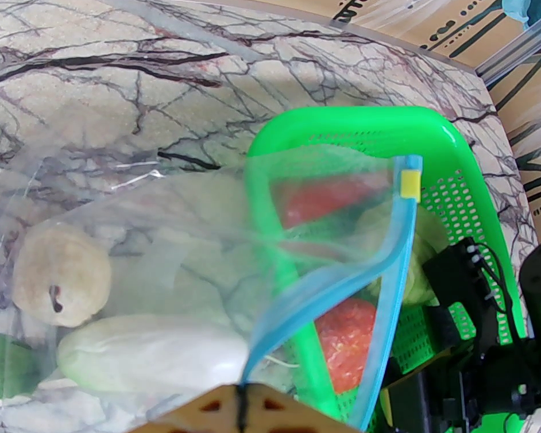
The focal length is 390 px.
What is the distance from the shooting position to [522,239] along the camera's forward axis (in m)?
0.55

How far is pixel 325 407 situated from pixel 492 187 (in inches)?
19.38

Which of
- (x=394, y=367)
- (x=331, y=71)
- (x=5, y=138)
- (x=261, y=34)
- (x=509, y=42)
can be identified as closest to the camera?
(x=5, y=138)

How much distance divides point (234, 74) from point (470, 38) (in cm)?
50.3

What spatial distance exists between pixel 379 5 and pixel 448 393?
0.51 m

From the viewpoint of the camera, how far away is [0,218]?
0.785 feet

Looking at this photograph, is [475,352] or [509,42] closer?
[475,352]

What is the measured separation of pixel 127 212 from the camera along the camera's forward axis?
0.28 metres

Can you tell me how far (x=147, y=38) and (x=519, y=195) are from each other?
2.122 feet

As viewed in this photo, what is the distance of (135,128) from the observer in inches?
12.24

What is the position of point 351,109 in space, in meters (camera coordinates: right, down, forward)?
(0.065, -0.085, 0.293)

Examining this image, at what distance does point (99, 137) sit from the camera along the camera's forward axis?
0.966ft

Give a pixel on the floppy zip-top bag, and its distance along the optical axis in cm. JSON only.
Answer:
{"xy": [80, 204], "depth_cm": 27.2}

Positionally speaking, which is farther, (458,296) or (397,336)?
(397,336)

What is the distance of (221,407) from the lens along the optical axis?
77 mm

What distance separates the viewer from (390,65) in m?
0.51

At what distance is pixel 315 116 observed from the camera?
0.899 ft

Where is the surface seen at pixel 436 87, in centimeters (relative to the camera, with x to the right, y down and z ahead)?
(27.0, -20.4, 54.8)
